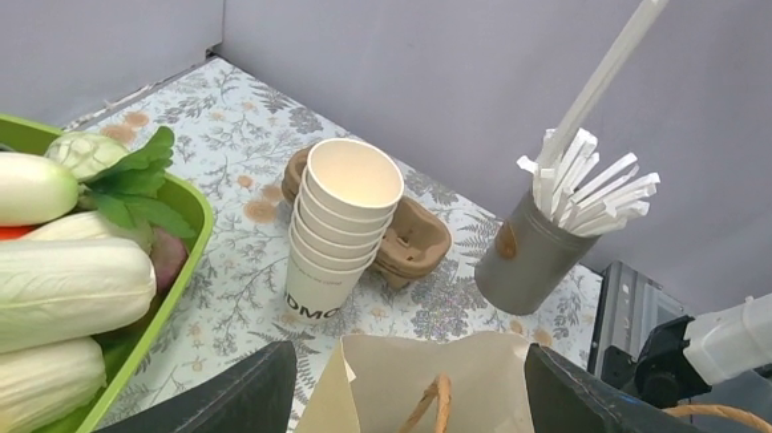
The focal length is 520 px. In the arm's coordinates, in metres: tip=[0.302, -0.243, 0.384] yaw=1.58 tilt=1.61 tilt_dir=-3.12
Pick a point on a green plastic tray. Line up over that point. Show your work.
Green plastic tray: pixel (125, 347)
Going straight down, the gripper lands: below the image
Offset right in the image ≈ -0.153 m
Offset up in the image ≈ 0.177 m
Image right, in the arm's axes = (cos(yaw), sin(yaw)) = (cos(1.58), sin(1.58)) = (-0.009, 1.000)
Image up, in the arm's axes = (-sin(yaw), cos(yaw)) = (-1.000, -0.009)
Move = offset right × image right + offset up × image up = -0.153 × (-0.009, 1.000) + 0.177 × (-1.000, -0.009) = (-0.176, -0.155) m
New position = tip + move = (0.302, -0.243) + (-0.176, -0.155) = (0.126, -0.398) m
Length of the move = √((-0.176)² + (-0.155)²) = 0.235 m
Already lined up (within 0.02 m)? 0.235 ≥ 0.02, so no
